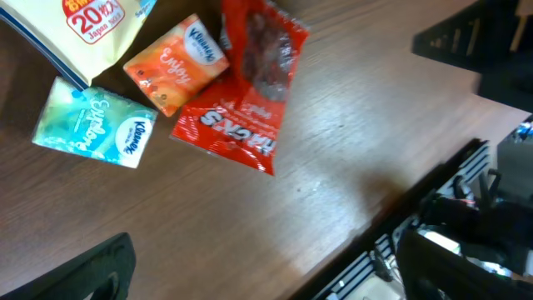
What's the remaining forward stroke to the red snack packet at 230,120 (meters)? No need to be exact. 0.16 m.
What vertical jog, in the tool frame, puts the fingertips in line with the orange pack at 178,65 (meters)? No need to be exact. Up 0.04 m.
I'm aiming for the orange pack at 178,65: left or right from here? Left.
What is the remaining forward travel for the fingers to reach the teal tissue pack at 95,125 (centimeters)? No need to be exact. 12 cm.
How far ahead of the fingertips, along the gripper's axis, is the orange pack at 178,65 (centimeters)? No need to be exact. 17 cm.
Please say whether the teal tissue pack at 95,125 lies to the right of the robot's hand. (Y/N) N.
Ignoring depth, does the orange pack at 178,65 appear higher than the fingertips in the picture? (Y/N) Y.
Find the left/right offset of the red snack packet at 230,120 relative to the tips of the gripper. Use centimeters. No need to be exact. Left 3 cm.
